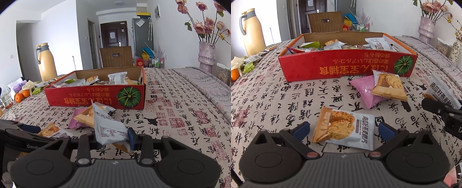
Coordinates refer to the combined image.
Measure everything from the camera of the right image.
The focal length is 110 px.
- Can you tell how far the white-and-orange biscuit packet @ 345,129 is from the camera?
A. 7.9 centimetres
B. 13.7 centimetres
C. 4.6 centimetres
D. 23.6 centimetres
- B.
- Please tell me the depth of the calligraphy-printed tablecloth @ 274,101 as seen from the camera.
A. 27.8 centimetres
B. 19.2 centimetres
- B.
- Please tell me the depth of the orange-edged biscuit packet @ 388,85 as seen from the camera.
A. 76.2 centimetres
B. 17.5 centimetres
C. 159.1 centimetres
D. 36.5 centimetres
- B.
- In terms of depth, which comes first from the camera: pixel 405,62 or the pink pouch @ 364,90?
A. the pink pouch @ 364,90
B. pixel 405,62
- A.
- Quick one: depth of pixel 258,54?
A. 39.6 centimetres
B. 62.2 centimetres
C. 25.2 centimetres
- A.
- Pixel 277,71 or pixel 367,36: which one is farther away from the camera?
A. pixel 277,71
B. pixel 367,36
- B.
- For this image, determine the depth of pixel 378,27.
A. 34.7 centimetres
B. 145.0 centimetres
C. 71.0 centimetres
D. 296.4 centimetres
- B.
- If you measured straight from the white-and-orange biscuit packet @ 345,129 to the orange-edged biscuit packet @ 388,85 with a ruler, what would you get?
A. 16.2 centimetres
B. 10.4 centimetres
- B.
